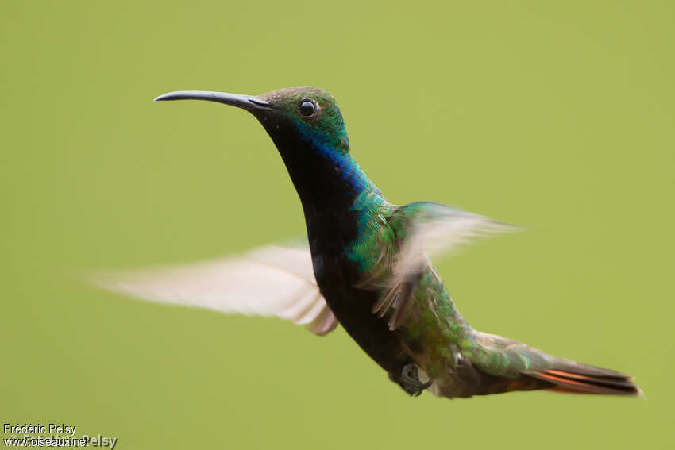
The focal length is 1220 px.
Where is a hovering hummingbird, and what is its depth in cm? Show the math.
Position in the image: (365, 269)
Edges: (155, 98), (639, 392)
Apparent size = sqrt((639 - 155)^2 + (392 - 98)^2) = 566 px
Actual size: about 11.2 cm
Distance from the camera = focal length * actual size / apparent size = 1220 * 11.2 / 566 = 24.1 cm
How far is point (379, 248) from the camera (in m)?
0.236
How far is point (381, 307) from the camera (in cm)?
23.5
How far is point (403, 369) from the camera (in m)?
0.251
